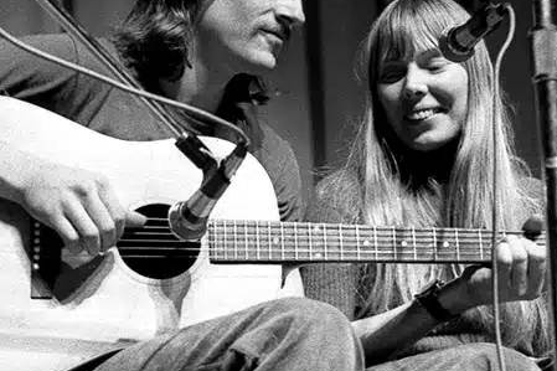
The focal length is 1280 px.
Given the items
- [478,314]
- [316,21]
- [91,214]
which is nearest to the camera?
[91,214]

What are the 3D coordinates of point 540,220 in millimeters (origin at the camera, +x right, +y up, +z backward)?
(312, -41, -1513)

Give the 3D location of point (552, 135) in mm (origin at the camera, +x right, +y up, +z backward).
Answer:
(281, 51, -1304)

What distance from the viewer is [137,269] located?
172 cm

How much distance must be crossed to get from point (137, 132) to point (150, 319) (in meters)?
0.31

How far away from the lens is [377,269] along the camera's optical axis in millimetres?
2102

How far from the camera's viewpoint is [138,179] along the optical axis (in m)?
1.78

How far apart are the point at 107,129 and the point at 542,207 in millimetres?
782

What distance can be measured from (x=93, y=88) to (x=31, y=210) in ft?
1.06

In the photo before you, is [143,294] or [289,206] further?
[289,206]

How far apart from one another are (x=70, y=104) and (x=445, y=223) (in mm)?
656

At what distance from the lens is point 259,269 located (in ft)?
5.97

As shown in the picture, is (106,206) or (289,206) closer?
(106,206)

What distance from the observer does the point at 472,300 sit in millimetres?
1813

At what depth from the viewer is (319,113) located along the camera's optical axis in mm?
3010

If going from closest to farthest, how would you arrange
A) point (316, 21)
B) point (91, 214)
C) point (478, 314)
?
1. point (91, 214)
2. point (478, 314)
3. point (316, 21)

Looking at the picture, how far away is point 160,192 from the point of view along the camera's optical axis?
178 cm

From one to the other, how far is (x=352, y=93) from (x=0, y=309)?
1530 millimetres

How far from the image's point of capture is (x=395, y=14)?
226 centimetres

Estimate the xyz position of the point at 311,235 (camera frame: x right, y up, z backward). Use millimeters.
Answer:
(49, -73, -1876)

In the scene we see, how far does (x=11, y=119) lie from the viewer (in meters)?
1.77

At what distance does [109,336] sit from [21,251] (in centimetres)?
16
